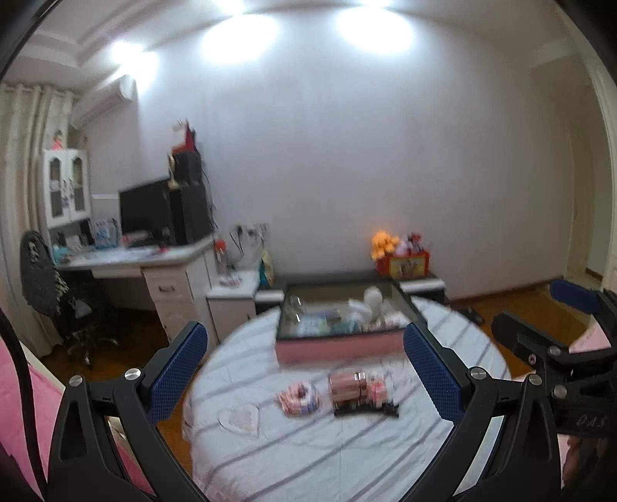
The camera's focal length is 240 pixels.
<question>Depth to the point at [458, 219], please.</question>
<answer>150.5 cm</answer>
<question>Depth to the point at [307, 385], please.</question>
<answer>31.2 cm</answer>
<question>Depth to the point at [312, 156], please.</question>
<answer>144.4 cm</answer>
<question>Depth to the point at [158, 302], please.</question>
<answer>117.3 cm</answer>
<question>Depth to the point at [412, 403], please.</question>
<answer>26.7 cm</answer>
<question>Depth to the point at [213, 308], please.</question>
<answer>133.4 cm</answer>
